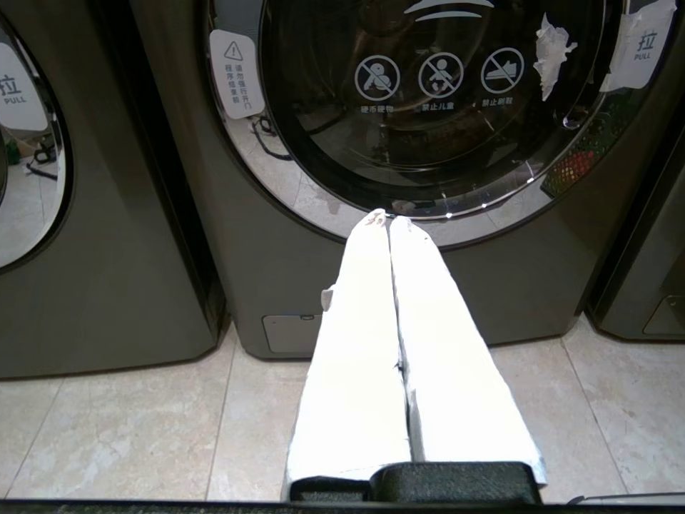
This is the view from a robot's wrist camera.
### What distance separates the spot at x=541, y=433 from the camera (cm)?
79.1 cm.

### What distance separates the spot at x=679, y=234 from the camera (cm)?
72.5 cm.

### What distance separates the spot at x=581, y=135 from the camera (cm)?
61.3 cm.

